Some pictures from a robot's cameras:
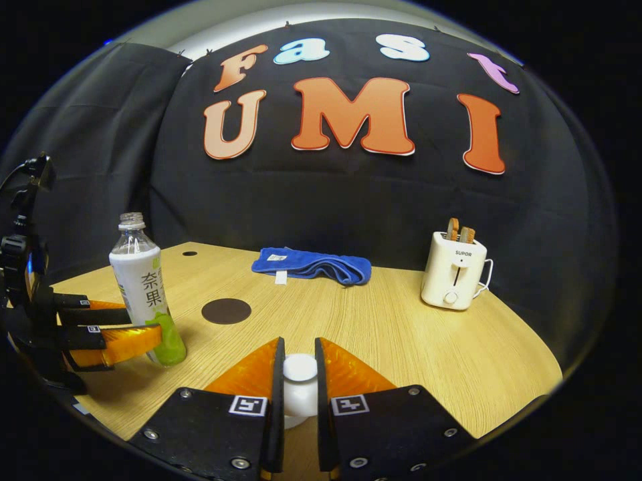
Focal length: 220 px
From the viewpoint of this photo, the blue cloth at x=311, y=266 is 22.6 inches away.
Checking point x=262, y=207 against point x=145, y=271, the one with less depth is point x=145, y=271.
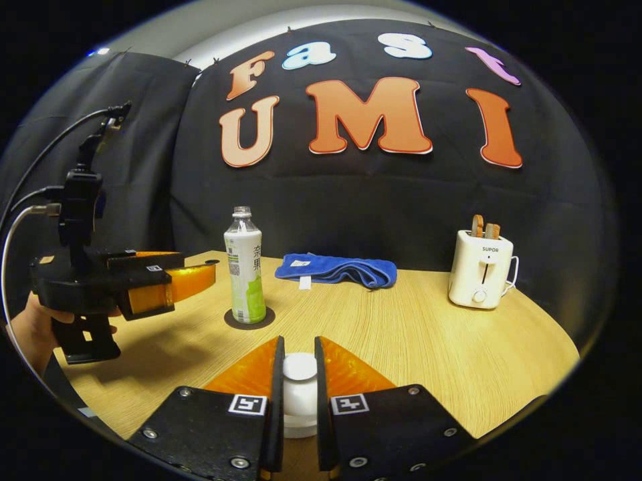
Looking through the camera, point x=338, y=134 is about 21.7 inches away.
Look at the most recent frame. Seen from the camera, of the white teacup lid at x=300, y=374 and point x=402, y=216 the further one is point x=402, y=216.
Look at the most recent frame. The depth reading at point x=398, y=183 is 21.1 inches.
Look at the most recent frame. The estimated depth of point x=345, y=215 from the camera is 24.5 inches.
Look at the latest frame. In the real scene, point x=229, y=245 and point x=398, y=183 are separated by 18.2 inches, point to point.
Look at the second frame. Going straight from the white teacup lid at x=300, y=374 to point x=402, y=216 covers 21.4 inches.
